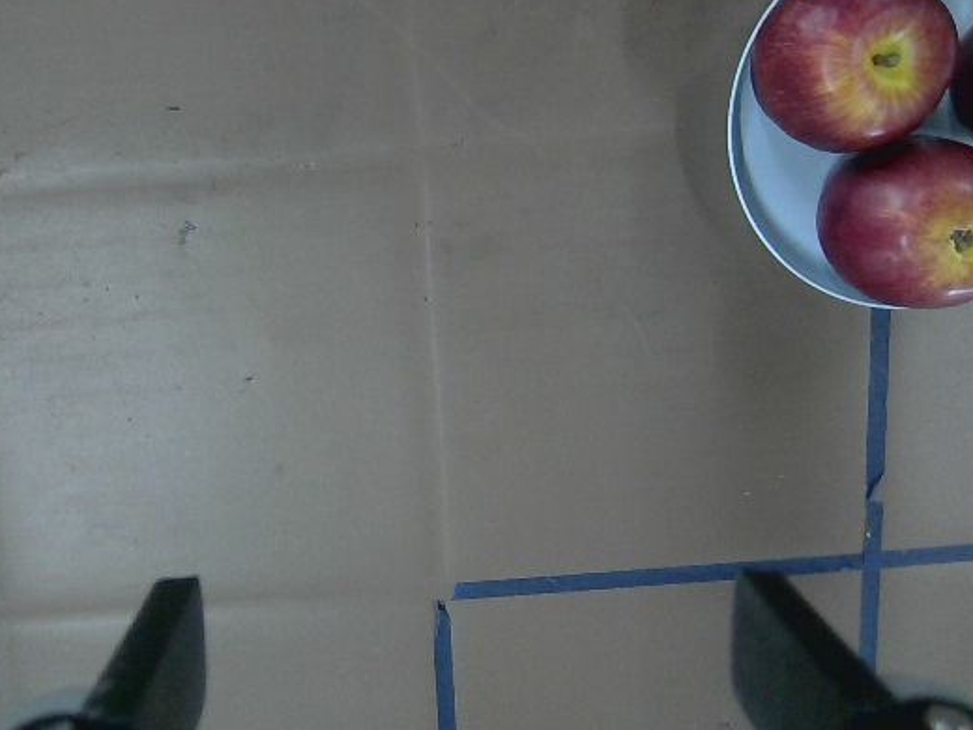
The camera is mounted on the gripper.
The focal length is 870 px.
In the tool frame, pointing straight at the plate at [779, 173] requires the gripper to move up.
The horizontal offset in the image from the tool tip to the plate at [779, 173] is 6.7 inches to the right.
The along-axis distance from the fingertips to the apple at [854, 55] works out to 8.2 inches.
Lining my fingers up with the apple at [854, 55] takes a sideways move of 6.8 inches to the right.
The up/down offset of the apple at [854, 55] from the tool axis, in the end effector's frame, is 5.1 inches up.
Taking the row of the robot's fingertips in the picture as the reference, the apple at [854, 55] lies above it.
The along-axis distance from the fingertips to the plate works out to 10.7 inches.
